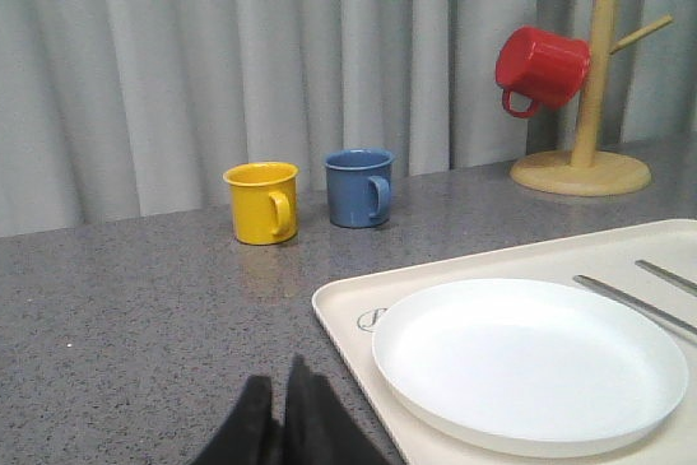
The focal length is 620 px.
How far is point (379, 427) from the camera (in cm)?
37.0
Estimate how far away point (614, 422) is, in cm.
35.1
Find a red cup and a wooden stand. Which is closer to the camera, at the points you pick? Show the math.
Red cup: at (542, 64), depth ≈ 65.0 cm
Wooden stand: at (585, 171), depth ≈ 73.2 cm
Comparison: 65.0 < 73.2
Answer: red cup
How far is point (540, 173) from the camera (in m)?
0.742
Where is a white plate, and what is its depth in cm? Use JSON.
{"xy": [528, 368], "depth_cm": 40.5}
